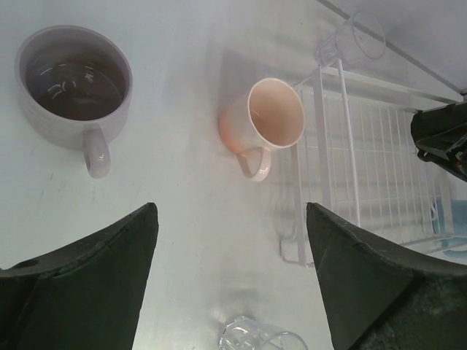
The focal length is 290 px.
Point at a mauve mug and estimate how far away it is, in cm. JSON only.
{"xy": [75, 79], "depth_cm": 30.9}
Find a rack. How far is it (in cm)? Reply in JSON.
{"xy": [370, 179], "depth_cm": 54.5}
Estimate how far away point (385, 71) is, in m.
0.625
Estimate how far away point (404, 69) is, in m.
0.664
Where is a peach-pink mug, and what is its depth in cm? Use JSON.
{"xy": [263, 123], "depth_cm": 43.8}
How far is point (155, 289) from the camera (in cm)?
33.3
